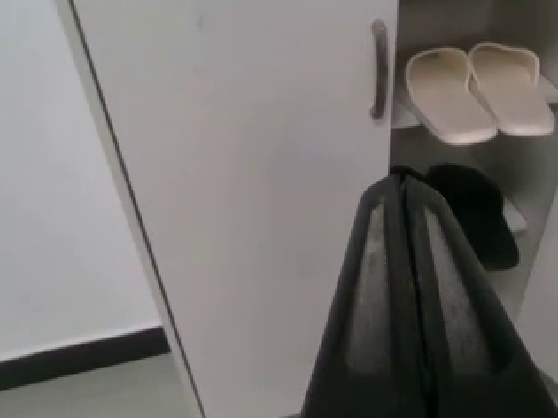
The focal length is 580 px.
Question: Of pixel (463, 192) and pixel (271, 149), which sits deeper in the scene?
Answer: pixel (463, 192)

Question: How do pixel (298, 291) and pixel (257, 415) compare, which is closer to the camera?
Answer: pixel (298, 291)

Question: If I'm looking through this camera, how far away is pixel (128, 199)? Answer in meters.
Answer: 0.481

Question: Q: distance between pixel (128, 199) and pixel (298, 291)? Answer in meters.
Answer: 0.214

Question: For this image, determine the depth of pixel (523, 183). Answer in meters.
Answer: 0.723

